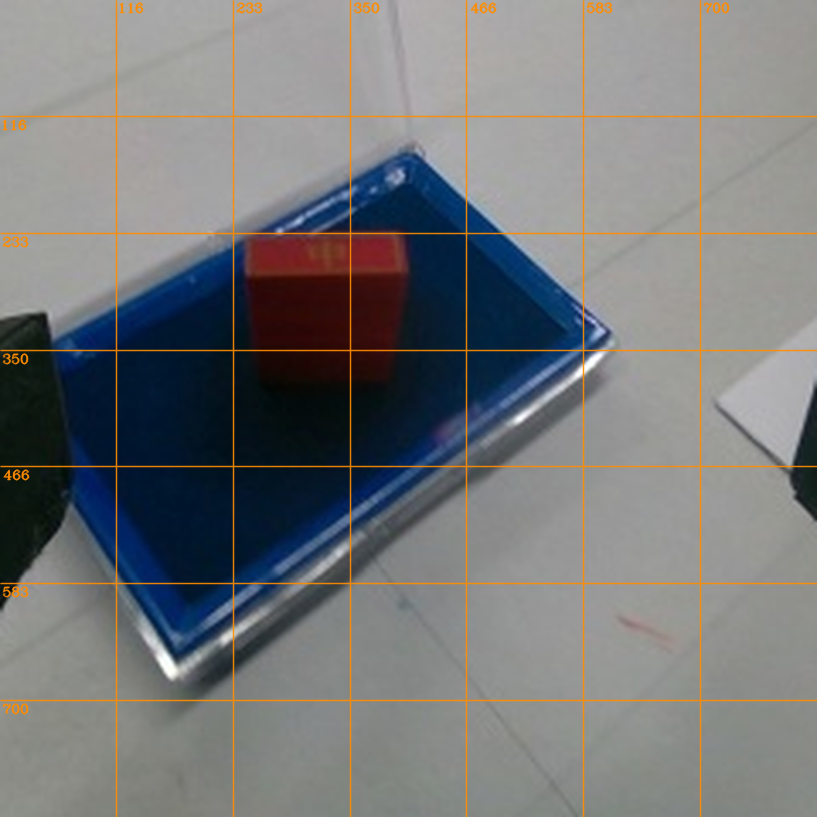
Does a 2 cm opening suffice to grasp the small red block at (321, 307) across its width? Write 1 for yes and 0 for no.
0

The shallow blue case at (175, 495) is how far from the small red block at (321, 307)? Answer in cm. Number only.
5.3

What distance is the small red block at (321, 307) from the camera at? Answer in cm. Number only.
16.0

